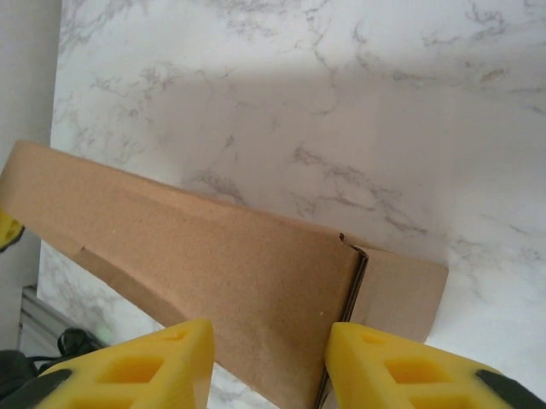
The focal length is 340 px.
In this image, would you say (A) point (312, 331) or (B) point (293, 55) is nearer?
(A) point (312, 331)

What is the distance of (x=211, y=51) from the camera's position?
364 mm

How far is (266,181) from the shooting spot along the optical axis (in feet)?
1.02

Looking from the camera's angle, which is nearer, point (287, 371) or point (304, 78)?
point (287, 371)

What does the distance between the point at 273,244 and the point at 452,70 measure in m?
0.19

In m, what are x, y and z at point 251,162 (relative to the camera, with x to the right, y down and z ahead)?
(-0.021, -0.043, 0.321)

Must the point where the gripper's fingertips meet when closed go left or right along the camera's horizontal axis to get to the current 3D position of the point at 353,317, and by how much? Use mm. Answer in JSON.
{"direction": "right", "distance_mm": 23}

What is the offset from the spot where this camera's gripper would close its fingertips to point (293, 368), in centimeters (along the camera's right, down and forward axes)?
(0.6, 1.2, 0.6)

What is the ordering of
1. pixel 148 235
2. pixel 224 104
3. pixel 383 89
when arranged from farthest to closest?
pixel 224 104 → pixel 383 89 → pixel 148 235

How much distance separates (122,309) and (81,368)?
16.74 inches

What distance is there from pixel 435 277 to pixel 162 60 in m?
0.39

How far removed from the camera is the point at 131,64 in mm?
459

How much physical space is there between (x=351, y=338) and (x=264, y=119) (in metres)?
0.26

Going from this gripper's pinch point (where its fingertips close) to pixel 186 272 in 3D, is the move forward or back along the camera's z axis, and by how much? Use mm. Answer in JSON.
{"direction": "forward", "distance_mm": 36}

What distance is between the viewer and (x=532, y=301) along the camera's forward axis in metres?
0.19

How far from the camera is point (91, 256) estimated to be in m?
0.17

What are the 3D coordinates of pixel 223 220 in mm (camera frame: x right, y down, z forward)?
(-18, 5, 124)

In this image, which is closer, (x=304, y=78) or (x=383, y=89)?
(x=383, y=89)

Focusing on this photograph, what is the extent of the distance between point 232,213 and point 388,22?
0.21 m

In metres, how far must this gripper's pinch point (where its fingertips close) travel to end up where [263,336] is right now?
0.01

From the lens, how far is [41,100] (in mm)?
640

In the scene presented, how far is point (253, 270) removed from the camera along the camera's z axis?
112mm

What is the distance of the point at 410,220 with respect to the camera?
0.762ft

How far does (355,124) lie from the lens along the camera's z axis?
0.26 m

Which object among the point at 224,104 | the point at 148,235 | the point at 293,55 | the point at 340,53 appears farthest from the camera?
the point at 224,104

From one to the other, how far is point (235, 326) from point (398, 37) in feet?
0.77

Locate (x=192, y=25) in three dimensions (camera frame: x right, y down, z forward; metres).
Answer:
(-0.093, -0.209, 0.385)
